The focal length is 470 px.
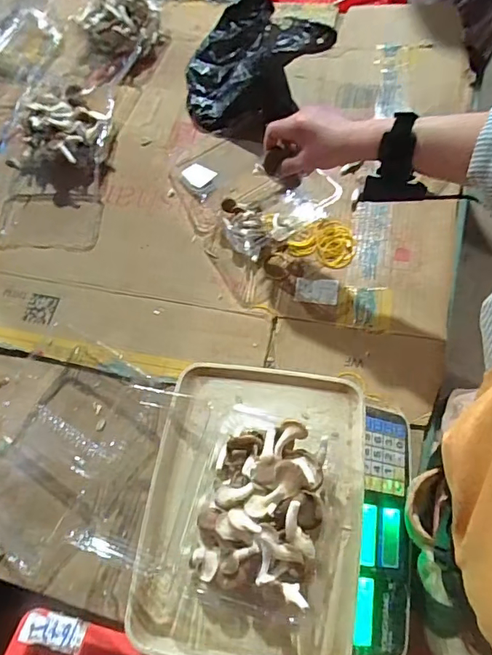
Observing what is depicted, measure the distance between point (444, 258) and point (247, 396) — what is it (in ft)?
1.177

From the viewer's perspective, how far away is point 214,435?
0.510 m

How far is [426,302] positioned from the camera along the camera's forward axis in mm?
632

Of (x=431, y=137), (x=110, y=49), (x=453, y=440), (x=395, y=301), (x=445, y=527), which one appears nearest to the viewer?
(x=453, y=440)

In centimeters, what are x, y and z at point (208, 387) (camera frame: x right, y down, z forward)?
(-4.3, 6.9, 53.8)

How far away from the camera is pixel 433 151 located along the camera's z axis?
47.8cm

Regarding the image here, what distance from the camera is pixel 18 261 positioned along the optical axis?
714mm

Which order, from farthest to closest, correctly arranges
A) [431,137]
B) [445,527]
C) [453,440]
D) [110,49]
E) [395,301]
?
[110,49] → [395,301] → [431,137] → [445,527] → [453,440]

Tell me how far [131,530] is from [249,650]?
200 mm

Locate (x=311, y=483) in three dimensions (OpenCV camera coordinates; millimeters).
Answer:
(63, 146, 441)

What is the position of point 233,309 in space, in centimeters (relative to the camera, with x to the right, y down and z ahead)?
(-1.7, -2.6, 65.8)

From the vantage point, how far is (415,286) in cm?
64.4

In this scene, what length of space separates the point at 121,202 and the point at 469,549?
0.656 m

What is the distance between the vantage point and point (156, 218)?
725 millimetres

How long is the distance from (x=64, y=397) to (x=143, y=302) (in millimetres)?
166

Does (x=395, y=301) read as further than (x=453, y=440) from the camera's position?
Yes

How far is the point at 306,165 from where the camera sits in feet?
1.791

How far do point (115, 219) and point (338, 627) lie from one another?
0.609 meters

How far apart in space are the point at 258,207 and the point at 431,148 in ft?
0.955

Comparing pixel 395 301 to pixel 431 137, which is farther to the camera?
pixel 395 301

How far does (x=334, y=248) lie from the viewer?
67.8cm

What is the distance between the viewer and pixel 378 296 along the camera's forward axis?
0.638 meters

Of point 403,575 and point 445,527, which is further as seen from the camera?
point 403,575
